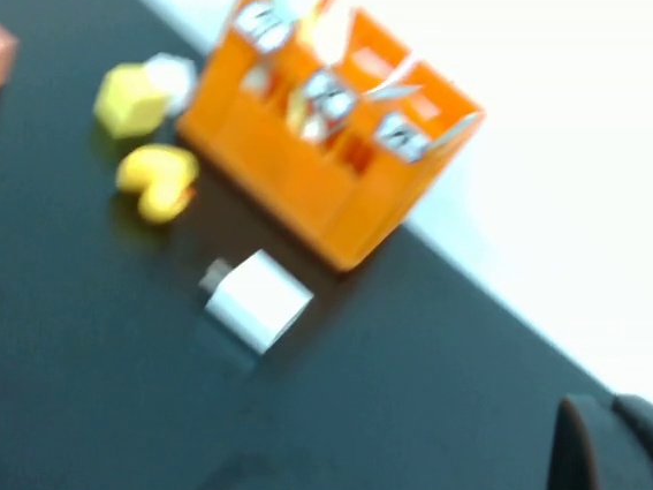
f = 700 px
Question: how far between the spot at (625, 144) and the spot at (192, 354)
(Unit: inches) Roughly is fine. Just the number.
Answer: 16

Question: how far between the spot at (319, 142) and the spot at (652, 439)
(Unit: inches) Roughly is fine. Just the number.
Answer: 19

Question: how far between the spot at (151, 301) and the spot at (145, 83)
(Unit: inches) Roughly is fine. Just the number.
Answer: 7

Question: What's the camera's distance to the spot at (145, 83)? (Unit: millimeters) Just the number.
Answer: 553

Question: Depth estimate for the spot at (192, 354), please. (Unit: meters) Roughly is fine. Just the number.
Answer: 0.44

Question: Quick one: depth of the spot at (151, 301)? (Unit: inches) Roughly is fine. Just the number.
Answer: 18

